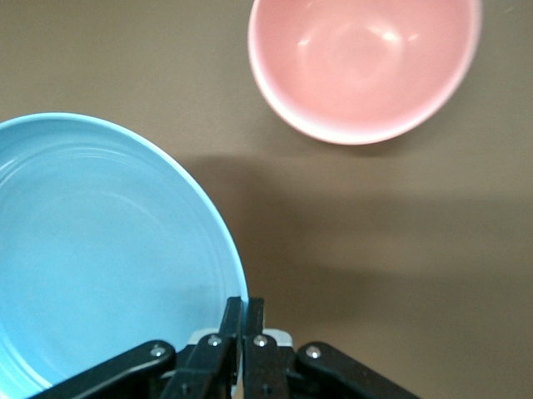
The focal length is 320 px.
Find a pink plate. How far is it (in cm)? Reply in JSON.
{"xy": [354, 71], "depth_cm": 23.8}
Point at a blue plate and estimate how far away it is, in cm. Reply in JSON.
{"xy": [119, 258], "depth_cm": 18.4}
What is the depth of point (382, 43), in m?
0.233
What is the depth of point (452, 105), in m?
0.238
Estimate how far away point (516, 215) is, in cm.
23.8
